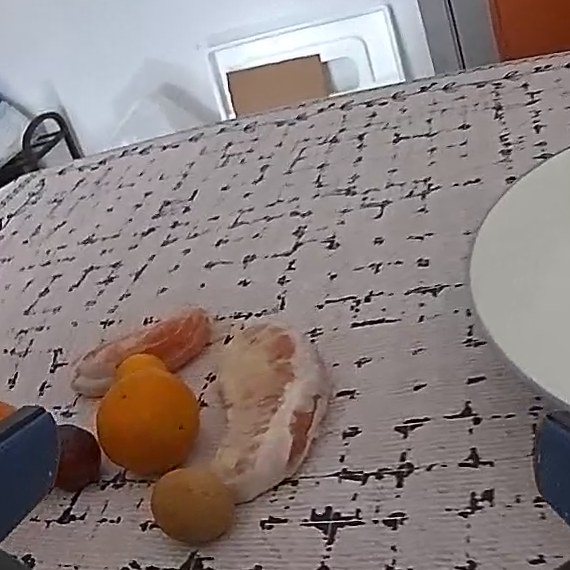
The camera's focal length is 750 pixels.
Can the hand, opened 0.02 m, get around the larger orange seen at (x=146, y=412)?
no
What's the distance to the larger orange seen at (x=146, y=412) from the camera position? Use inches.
10.1 in or so.
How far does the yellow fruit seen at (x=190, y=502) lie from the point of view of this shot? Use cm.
The camera is 22.4 cm from the yellow fruit seen at (x=190, y=502).
